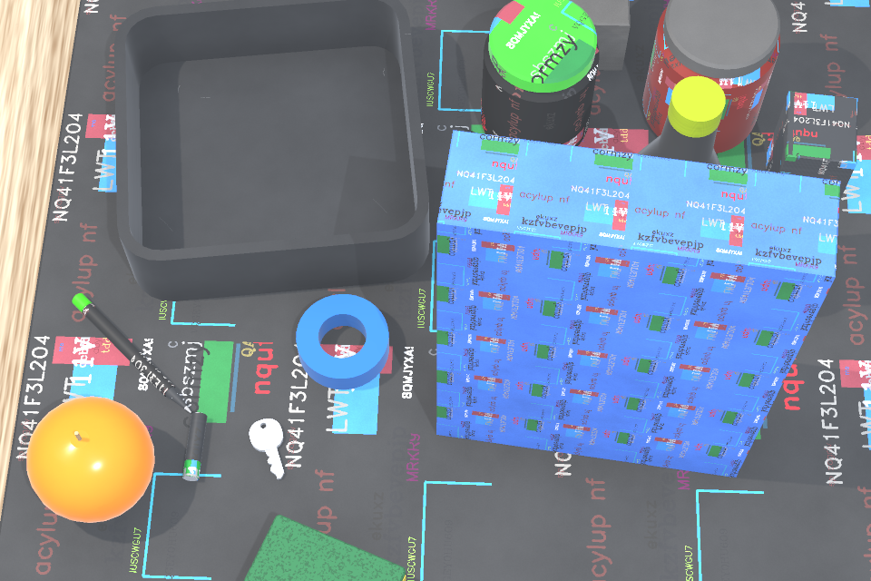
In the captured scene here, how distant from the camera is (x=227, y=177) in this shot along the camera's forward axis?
1.155m

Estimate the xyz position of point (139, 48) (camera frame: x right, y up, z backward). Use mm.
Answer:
(-210, 172, -1165)

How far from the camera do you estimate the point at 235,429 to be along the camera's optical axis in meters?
1.076

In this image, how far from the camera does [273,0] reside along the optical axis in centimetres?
115.0

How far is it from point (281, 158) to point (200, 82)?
88 mm

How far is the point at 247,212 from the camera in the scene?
1.143 metres

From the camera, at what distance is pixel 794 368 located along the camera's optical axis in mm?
1095

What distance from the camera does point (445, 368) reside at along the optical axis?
0.972 meters

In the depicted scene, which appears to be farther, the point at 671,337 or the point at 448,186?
the point at 671,337

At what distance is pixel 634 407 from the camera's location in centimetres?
98.1

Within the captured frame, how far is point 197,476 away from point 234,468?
25mm

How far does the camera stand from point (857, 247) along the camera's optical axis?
44.67 inches

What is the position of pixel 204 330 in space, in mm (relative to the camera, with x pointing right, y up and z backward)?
(-156, -27, -1107)

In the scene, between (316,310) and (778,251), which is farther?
(316,310)

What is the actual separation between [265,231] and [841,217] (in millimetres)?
401

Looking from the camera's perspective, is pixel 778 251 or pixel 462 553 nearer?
pixel 778 251

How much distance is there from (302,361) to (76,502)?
0.176m
